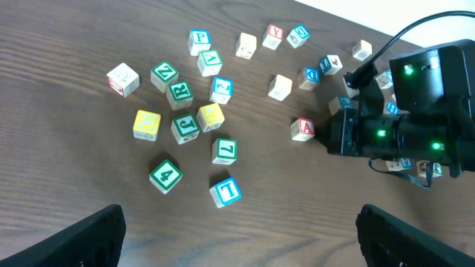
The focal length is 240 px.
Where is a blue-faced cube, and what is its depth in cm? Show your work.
Location: (200, 38)
Edges: (188, 43), (211, 43)
Span in the image = 211 − 188 = 23 px
True span ≈ 3.7 cm
Depth = focal length × true span / span in the image = 240 × 3.7 / 23 = 38.6 cm
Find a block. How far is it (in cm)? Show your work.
Location: (122, 77)
Edges: (113, 89), (132, 70)
Span in the image = √((132 − 113)² + (89 − 70)²) = 27 px
True span ≈ 4.0 cm
Depth = focal length × true span / span in the image = 240 × 4.0 / 27 = 35.6 cm
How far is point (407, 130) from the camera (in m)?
0.27
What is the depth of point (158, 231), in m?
0.31
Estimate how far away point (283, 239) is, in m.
0.36
